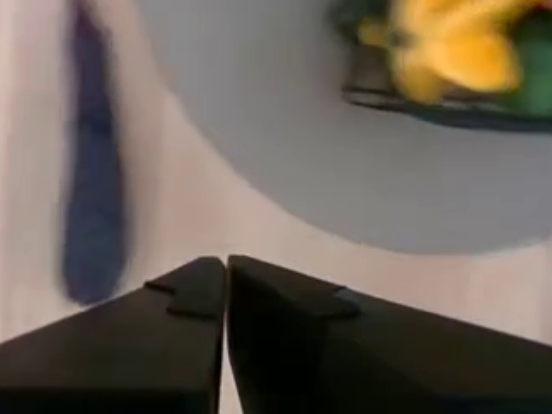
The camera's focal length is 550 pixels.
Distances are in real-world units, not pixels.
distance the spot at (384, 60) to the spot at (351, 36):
0.9 inches
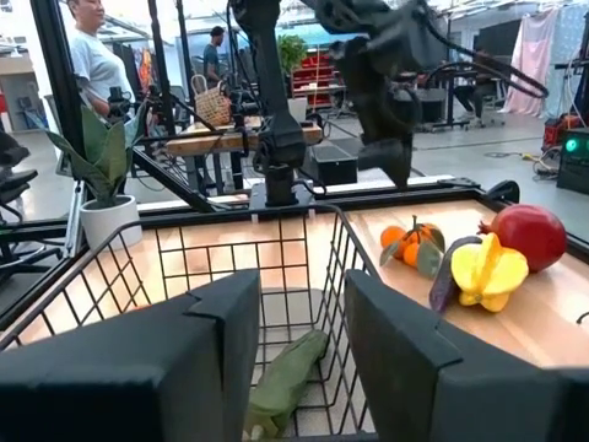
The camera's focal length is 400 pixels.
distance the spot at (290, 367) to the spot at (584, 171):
123.2 inches
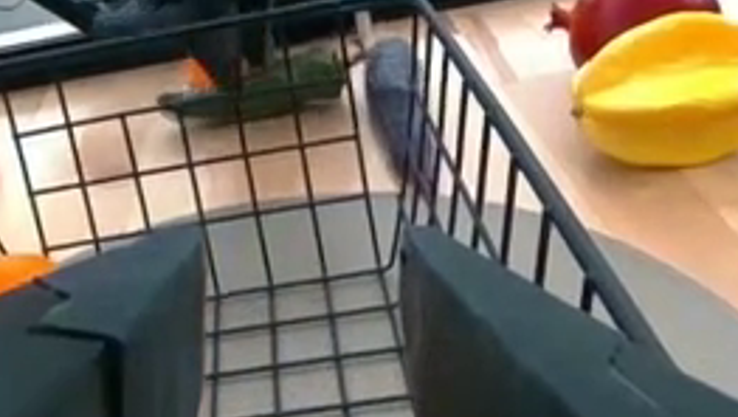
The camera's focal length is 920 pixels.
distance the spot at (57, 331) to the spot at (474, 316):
1.4 inches
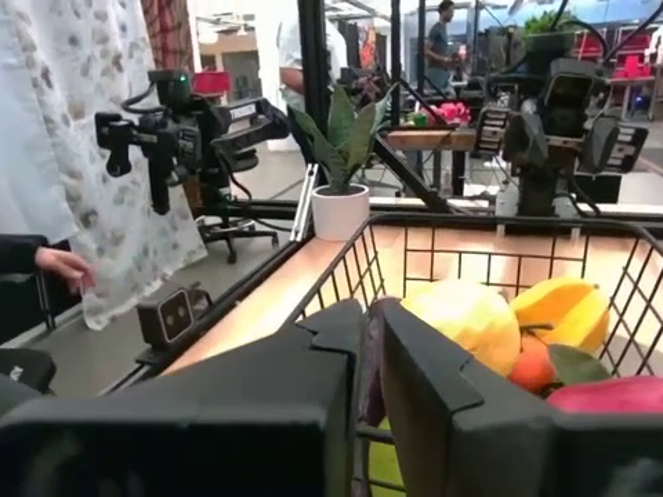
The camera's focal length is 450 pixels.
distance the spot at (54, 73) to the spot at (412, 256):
61.9 inches
